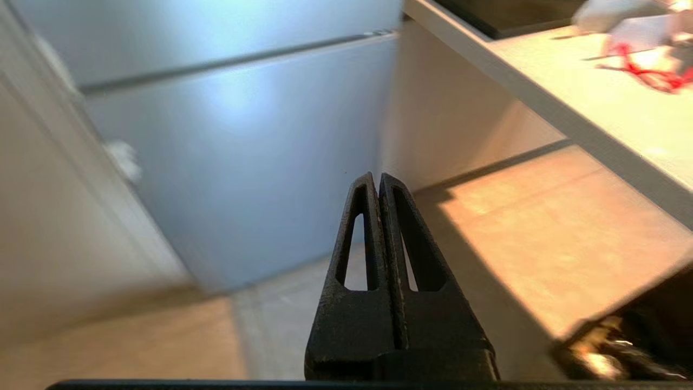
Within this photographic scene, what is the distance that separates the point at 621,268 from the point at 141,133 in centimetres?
158.2

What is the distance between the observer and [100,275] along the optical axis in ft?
3.082

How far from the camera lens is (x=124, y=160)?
26.07 inches

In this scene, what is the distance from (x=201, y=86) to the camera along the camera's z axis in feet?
2.075

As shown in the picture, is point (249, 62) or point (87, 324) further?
point (87, 324)

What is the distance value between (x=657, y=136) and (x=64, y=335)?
1492 millimetres

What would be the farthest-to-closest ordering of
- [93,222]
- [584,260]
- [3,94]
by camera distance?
[584,260], [93,222], [3,94]

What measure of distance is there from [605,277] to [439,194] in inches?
26.16

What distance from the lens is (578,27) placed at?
2.093 feet

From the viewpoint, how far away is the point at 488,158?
140.9cm

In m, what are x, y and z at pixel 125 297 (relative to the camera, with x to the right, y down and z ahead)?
(-0.675, 0.304, 1.044)

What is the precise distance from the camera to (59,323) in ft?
3.269

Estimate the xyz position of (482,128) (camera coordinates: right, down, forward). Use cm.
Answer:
(48.2, -24.6, 124.5)

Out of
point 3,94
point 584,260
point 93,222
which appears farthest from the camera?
point 584,260

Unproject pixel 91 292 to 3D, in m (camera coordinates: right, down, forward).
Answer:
(-0.724, 0.270, 0.969)

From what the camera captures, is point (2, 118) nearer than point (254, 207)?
Yes

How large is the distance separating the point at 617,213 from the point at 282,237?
1.387 meters

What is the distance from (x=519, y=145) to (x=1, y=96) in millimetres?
1571

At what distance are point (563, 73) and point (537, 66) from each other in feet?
0.129

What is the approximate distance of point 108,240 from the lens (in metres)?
0.876

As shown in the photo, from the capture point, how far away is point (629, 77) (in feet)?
1.713

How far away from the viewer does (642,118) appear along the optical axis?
0.452 metres

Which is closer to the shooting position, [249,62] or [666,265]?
[249,62]
